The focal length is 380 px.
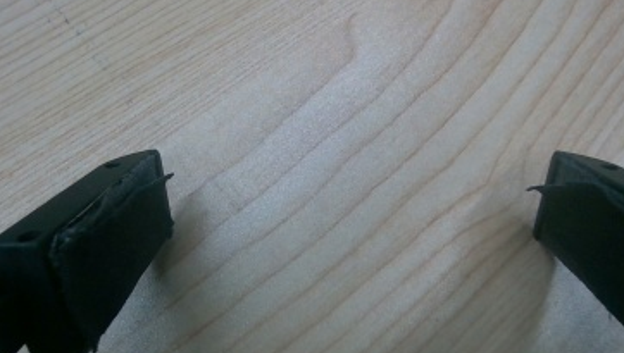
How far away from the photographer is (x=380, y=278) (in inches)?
4.15

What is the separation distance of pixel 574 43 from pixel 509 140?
51mm

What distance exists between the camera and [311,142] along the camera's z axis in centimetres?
11.9

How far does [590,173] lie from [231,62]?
0.11 m

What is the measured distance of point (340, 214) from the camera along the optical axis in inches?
4.39

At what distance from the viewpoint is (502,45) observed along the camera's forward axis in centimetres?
13.2

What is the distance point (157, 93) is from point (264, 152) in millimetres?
42

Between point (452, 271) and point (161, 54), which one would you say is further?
point (161, 54)

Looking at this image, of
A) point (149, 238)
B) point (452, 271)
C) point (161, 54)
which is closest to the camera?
point (149, 238)

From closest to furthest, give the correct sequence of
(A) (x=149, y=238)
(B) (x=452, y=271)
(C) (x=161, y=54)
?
(A) (x=149, y=238), (B) (x=452, y=271), (C) (x=161, y=54)

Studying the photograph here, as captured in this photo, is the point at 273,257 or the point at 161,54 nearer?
the point at 273,257

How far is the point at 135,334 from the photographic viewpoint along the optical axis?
10.0cm

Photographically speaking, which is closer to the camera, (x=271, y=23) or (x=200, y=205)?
(x=200, y=205)

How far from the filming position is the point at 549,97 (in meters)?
0.12

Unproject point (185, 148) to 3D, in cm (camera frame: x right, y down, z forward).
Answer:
(-4.0, -0.9, 11.8)

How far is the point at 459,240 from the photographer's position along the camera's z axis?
0.357 feet

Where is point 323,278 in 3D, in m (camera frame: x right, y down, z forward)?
(0.003, 0.029, 0.105)

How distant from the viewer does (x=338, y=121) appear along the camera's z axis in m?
0.12

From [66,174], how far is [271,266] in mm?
69

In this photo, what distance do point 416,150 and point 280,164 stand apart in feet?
0.14

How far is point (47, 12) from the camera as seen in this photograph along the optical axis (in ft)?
0.45

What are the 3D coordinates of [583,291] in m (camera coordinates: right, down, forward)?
(0.073, 0.031, 0.098)

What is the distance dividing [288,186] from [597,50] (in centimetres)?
12.3
